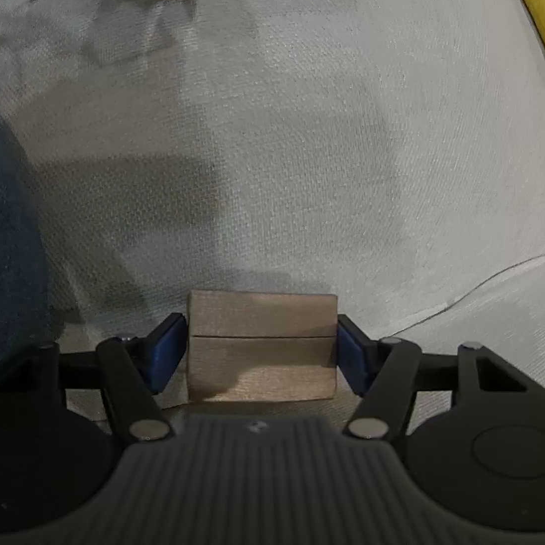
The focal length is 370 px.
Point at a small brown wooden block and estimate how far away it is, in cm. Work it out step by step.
Location: (253, 345)
Opposite edges: (189, 346), (335, 347)
Size in the image = √((335 - 189)² + (347 - 346)²) = 146 px
Actual size ≈ 5.1 cm
Depth = focal length · actual size / size in the image = 370 · 5.1 / 146 = 12.9 cm
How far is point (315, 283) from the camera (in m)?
0.198
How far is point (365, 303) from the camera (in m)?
0.205
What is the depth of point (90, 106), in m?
0.168
